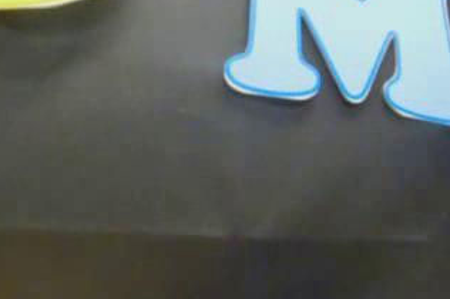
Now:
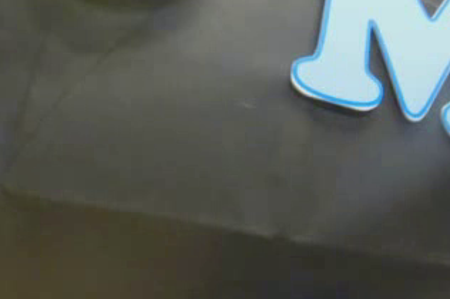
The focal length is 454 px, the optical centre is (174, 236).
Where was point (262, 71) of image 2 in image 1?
[198, 75]
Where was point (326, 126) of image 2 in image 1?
[269, 119]
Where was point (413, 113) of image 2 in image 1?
[354, 95]
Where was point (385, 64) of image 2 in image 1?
[319, 51]
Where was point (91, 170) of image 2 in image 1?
[43, 194]
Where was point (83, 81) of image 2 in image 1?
[22, 108]
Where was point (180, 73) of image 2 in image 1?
[114, 88]
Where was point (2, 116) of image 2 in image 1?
out of view
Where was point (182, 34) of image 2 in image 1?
[115, 49]
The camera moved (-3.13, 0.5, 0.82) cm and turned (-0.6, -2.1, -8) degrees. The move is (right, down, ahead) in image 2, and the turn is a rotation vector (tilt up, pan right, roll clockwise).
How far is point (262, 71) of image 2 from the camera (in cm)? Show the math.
In image 1: (198, 75)
Lens distortion: too large to triangulate
Depth by eye ~ 51.9 cm
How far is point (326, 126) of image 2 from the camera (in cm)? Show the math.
In image 1: (269, 119)
Lens distortion: too large to triangulate
Depth by eye ~ 52.7 cm
